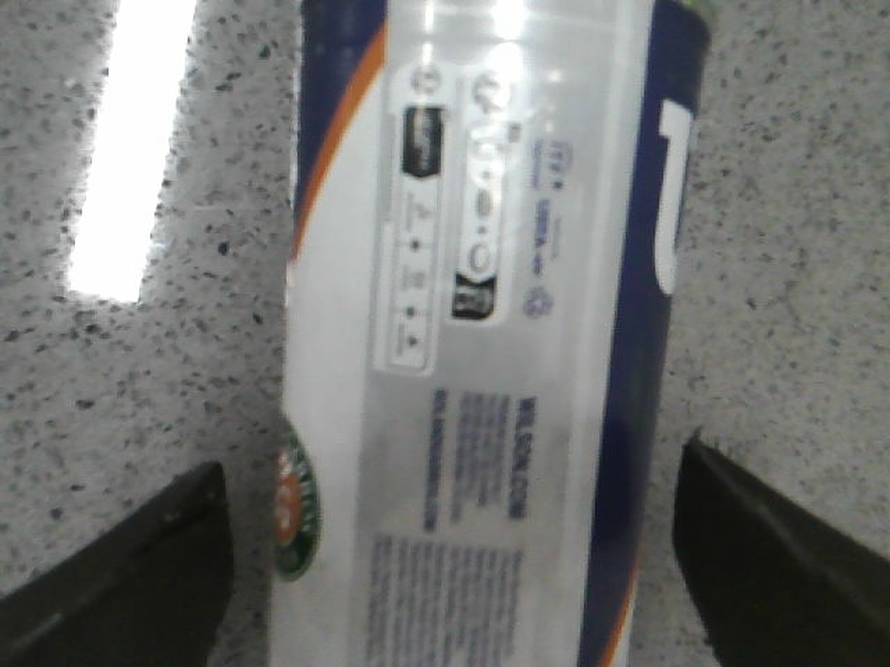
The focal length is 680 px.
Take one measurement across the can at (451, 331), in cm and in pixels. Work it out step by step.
Actual size ≈ 5.1 cm
Edge pixels: (286, 321), (665, 344)
Size in pixels = √((665 − 286)² + (344 − 321)²) = 380 px
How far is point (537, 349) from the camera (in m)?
0.082
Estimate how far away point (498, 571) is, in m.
0.085
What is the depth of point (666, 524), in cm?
19.8
